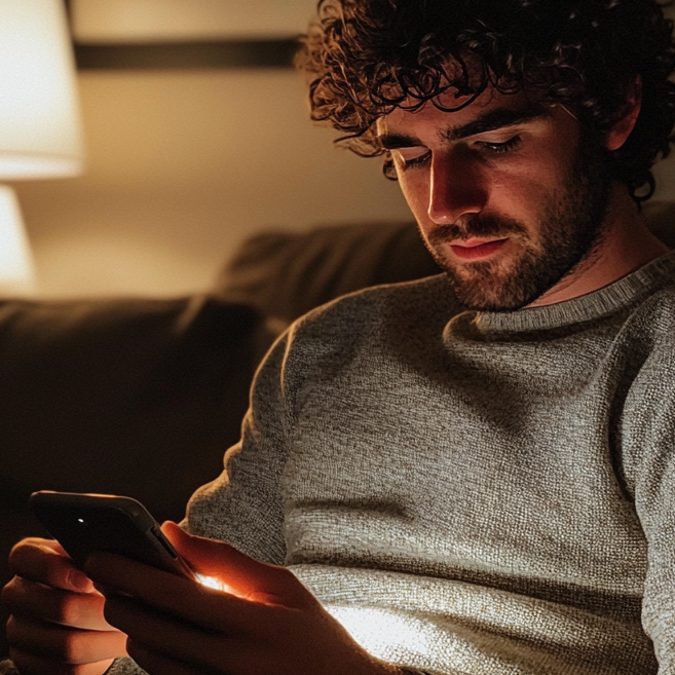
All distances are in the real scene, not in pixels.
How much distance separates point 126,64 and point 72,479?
1.02 m

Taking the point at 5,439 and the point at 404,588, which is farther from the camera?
the point at 5,439

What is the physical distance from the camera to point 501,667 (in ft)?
3.20

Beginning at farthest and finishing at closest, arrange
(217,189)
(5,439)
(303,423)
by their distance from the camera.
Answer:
(217,189) → (5,439) → (303,423)

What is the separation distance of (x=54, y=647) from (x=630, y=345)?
53 centimetres

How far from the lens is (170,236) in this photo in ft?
7.52

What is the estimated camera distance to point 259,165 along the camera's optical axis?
220 centimetres

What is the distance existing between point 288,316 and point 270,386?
0.32 m

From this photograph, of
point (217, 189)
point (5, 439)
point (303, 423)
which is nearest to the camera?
point (303, 423)

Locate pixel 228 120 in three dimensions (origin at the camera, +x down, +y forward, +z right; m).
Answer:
(-0.39, 2.21, -0.19)

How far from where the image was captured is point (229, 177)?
7.32 feet

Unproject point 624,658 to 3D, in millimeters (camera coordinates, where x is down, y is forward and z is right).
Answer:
(252, 998, 225)

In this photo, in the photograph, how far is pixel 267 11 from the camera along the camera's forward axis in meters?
2.15

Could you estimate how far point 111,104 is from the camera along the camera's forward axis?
230 centimetres

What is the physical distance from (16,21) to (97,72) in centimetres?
37

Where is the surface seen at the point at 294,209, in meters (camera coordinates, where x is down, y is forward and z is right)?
(-0.23, 2.19, -0.08)

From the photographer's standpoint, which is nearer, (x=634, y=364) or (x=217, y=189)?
(x=634, y=364)

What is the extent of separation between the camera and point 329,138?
214 cm

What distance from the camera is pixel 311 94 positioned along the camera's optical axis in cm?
138

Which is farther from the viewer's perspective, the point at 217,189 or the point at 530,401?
the point at 217,189

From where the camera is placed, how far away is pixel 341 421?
121 centimetres

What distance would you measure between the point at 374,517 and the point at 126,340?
527 mm

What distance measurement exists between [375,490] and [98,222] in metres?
1.33
